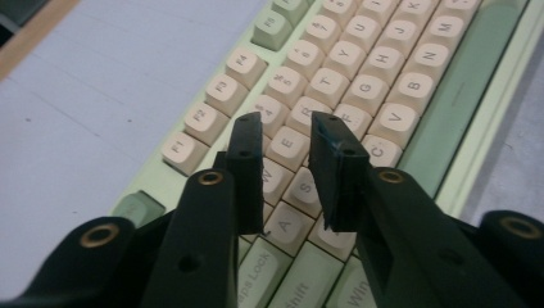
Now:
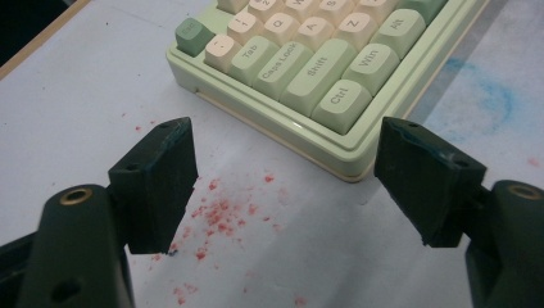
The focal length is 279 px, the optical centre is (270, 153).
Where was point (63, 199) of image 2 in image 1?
on the gripper
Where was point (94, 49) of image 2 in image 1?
[14, 159]
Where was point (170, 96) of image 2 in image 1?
hidden
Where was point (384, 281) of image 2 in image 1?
out of view
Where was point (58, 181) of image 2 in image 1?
out of view
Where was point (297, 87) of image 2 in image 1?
out of view
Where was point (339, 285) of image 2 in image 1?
out of view
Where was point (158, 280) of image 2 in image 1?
out of view
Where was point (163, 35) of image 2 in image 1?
[101, 150]
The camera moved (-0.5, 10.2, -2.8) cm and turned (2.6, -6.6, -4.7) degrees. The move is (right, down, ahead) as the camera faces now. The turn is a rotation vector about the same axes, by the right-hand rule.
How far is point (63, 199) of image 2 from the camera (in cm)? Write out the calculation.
Same point in image 1: it moves with the camera, so can't triangulate
Estimated depth ~ 7.0 cm
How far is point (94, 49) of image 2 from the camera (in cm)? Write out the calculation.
Same point in image 1: (14, 159)
Lens distortion: small
Corrected for the turn = (14, 159) rotated by (-2.6, 6.6, 4.7) degrees = (67, 153)
Parallax in y = 153 - 49 = 104 px
Pixels from centre = 153 - 153 = 0 px
Depth = (focal length * move down - pixels from centre * move ahead) / parallax = (279 * 10.2 - 0 * (-2.8)) / 104 = (2845.8 - 0) / 104 = 2845.8 / 104 = 27.4 cm
